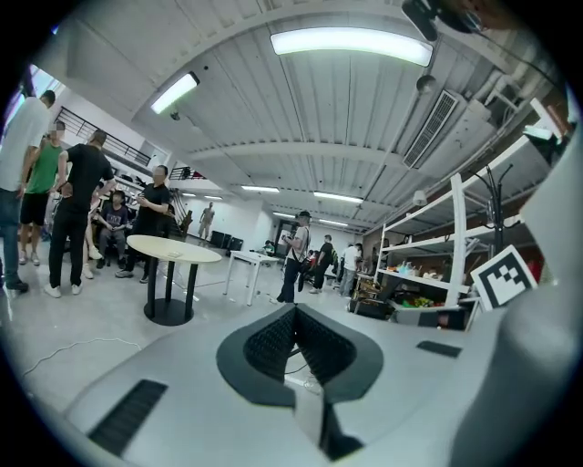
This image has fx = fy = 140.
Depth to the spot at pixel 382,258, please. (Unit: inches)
106.1 inches

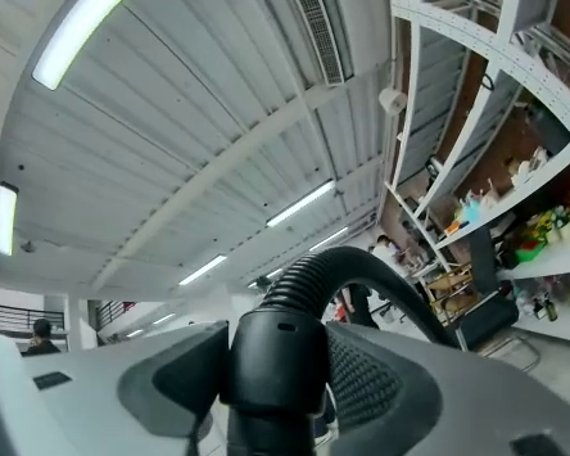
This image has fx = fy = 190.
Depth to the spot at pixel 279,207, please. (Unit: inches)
142.2 inches

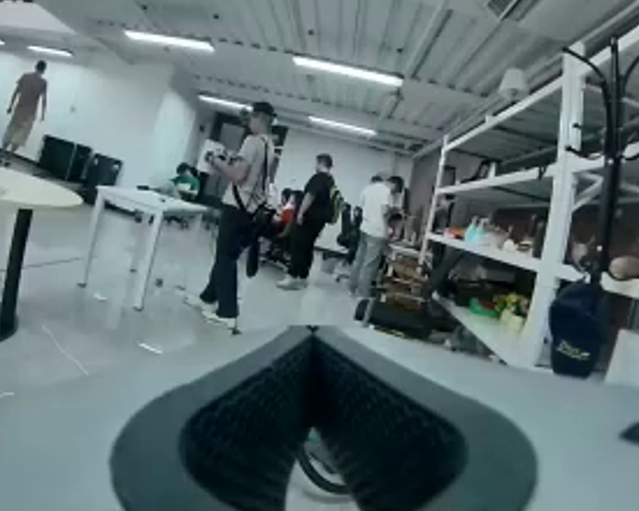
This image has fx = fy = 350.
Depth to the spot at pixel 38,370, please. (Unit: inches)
54.7 inches

